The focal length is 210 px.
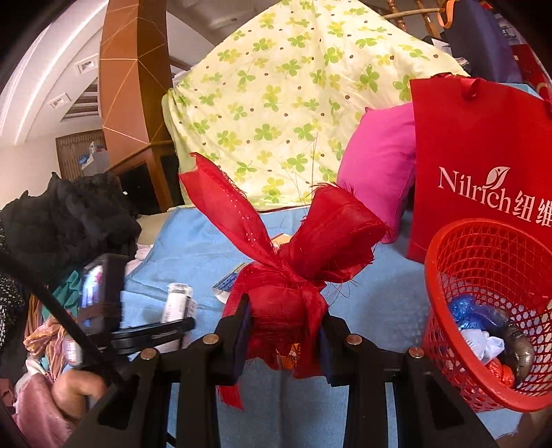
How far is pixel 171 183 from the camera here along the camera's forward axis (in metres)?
1.05

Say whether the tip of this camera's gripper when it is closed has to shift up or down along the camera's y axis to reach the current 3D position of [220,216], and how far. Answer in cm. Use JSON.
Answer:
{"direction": "up", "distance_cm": 5.1}

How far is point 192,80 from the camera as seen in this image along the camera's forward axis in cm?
87.6

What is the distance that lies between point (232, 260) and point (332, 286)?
263 mm

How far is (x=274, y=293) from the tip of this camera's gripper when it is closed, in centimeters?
2.7

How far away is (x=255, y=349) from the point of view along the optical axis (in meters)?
0.10

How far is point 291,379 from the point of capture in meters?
0.21

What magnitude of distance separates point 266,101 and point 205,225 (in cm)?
69.2

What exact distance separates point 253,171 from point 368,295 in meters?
0.80

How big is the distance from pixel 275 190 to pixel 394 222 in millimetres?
577

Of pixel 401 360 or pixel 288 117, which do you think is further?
pixel 288 117

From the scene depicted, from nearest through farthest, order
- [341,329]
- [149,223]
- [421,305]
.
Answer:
[341,329], [421,305], [149,223]

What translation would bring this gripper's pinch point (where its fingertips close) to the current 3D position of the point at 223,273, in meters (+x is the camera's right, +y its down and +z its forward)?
(-0.129, 0.033, 0.335)

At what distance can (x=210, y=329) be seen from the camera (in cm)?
31.1

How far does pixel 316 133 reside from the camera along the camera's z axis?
900 millimetres

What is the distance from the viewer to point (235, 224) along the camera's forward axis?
0.386 ft

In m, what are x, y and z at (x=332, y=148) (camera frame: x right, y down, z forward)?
(0.244, -0.433, 0.886)

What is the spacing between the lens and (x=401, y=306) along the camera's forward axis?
0.893ft

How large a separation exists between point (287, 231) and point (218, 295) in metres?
0.29

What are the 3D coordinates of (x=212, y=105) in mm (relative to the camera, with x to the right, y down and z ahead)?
(-360, -732, 914)

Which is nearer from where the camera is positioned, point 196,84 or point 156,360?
point 156,360

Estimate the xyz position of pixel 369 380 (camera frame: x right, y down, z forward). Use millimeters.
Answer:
(29, 44, 53)

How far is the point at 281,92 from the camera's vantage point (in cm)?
85.6

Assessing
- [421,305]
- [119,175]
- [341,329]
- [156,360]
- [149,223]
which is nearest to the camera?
[156,360]

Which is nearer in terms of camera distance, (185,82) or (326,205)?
(326,205)

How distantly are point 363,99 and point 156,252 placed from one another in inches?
36.53

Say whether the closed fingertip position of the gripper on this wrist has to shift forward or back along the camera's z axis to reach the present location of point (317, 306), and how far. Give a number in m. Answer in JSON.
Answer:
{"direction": "back", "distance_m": 0.031}
